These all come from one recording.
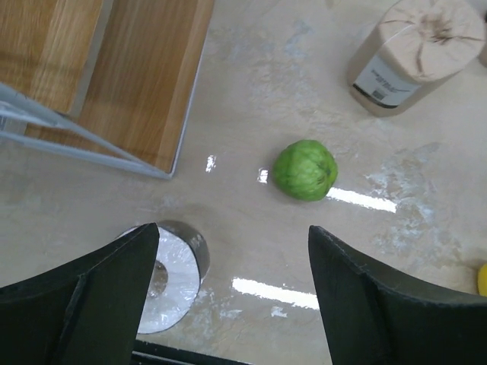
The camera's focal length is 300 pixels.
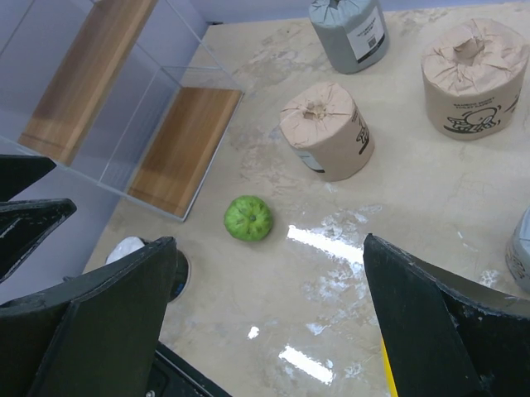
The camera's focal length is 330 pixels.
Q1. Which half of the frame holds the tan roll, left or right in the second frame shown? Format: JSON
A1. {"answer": "right"}

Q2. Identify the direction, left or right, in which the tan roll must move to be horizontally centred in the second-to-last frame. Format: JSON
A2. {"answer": "left"}

